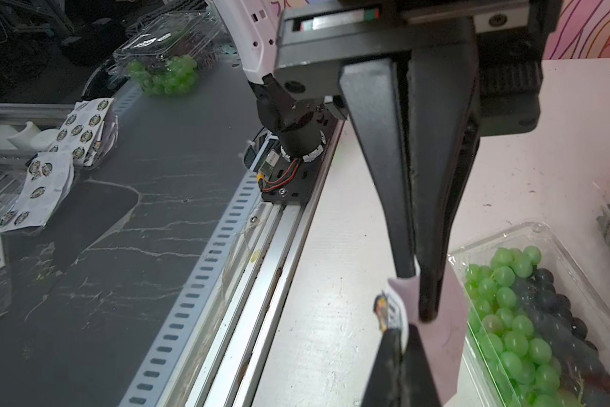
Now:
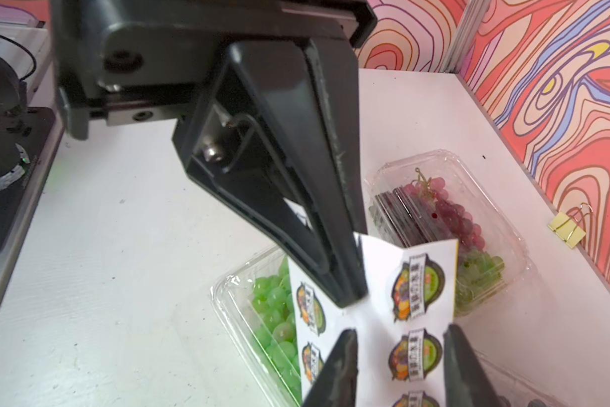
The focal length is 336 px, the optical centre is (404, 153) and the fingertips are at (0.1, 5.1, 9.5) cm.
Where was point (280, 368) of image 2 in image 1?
[487, 359]
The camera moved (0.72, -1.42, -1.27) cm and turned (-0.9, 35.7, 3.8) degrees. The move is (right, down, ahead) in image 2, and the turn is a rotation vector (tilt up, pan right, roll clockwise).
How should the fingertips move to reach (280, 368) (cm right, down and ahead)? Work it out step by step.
Match in image 1: (487, 359)
Lens distortion: small
Corrected for the turn = (487, 359) rotated by (0.9, -35.7, -3.8) degrees = (284, 359)
Parallax in y = 359 - 368 = -9 px, too small to triangulate
Estimated depth: about 28.4 cm
Right of the camera: about -10.4 cm
Down from the camera: about 17.0 cm
From the fingertips = (right, down, depth) - fingertips = (-10.4, 17.0, 28.4) - (0.1, 5.1, 9.5) = (-10.5, 11.9, 18.9) cm
Between the fingers? no
